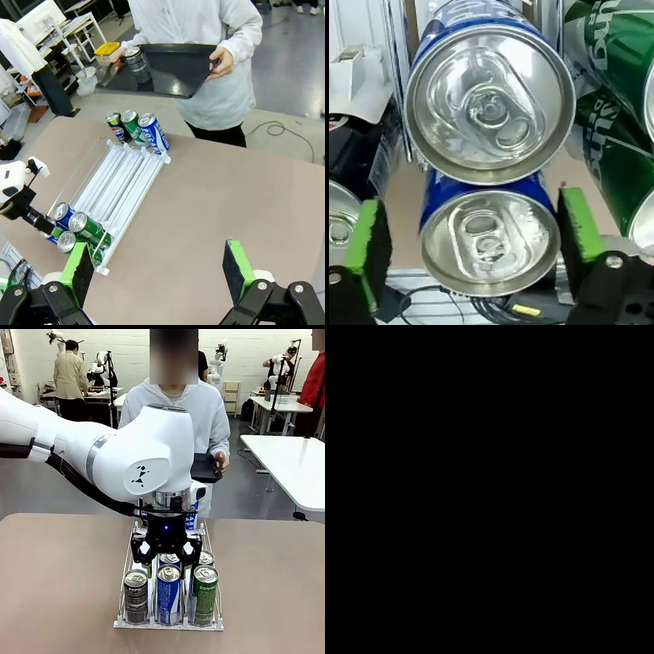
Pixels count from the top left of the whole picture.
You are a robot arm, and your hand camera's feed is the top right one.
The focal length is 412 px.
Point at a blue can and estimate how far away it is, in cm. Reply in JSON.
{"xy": [488, 247], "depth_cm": 14.4}
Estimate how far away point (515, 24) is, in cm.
11.8
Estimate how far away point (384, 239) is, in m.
0.14
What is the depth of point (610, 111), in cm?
18.8
